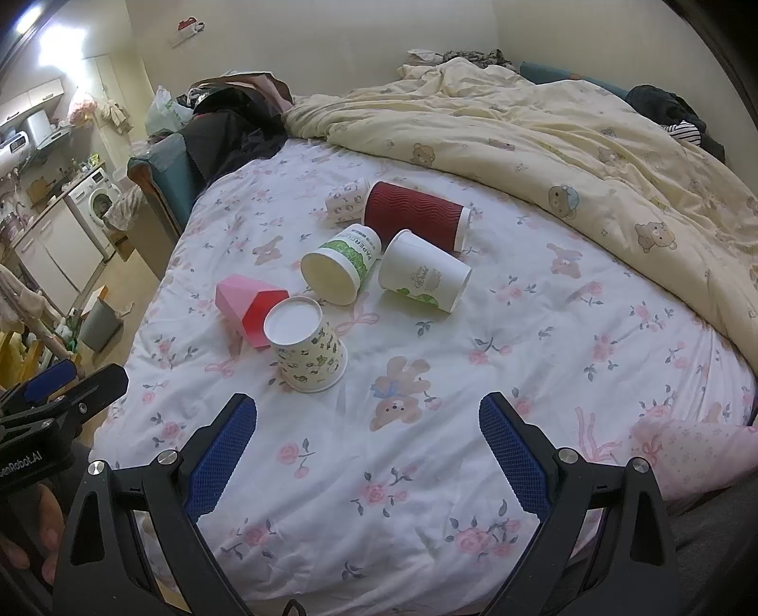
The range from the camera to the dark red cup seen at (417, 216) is 33.1 centimeters.
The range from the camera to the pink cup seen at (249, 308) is 26.5 centimeters.
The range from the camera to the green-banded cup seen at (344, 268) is 28.4 centimeters.
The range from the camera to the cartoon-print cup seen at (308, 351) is 23.1 centimeters.
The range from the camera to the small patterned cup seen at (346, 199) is 40.6 centimeters.
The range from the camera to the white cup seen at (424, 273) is 27.1 centimeters.
